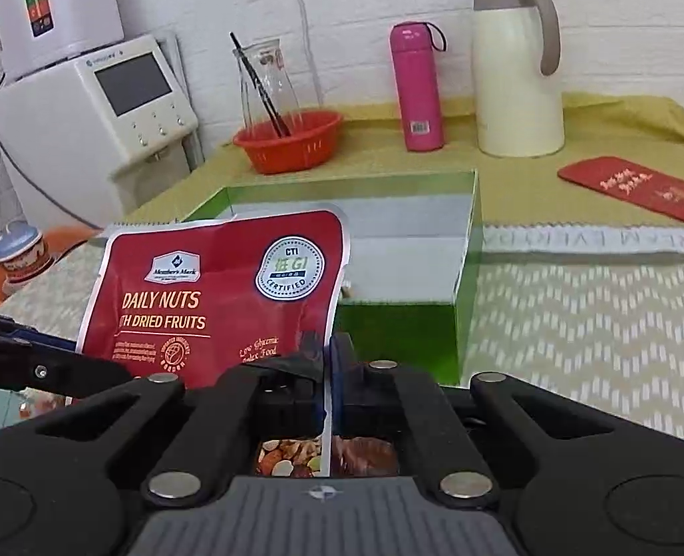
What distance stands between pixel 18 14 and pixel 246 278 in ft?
3.153

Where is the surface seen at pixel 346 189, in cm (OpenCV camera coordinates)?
(0.4, -8.8, 49.1)

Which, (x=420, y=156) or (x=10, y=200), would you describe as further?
(x=10, y=200)

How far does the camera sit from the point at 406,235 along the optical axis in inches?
19.49

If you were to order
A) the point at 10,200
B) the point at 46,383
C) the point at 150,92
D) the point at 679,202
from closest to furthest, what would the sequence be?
the point at 46,383
the point at 679,202
the point at 150,92
the point at 10,200

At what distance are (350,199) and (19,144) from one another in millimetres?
830

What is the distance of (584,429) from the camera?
0.072 metres

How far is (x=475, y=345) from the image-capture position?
1.127ft

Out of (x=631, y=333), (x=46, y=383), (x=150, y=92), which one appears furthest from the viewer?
(x=150, y=92)

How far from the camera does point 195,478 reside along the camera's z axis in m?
0.058

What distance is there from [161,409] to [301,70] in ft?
2.782

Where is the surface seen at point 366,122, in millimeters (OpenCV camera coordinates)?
(43, -265, 826)

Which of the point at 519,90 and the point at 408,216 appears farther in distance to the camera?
the point at 519,90

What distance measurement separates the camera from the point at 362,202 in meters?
0.492

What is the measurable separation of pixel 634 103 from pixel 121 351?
74.6cm

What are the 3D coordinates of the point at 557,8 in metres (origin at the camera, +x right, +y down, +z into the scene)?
(0.330, -0.392, 0.614)

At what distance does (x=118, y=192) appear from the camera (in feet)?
2.776

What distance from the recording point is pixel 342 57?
2.588 feet

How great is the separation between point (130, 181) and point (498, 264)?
2.310 feet

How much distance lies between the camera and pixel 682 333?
292 millimetres

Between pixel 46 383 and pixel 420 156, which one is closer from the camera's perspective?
pixel 46 383

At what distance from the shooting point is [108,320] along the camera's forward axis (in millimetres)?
206

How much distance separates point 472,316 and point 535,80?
1.291 feet
